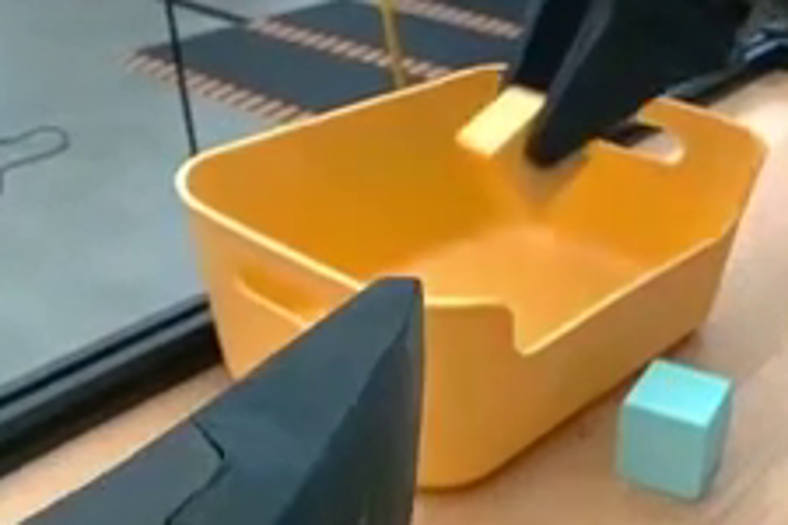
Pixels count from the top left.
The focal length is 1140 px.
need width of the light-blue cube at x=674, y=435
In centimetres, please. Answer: 3.3
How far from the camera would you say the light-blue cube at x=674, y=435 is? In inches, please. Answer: 14.2
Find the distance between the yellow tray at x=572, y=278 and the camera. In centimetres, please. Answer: 49.6
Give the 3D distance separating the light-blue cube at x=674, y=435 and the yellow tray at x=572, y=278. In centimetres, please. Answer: 14.3
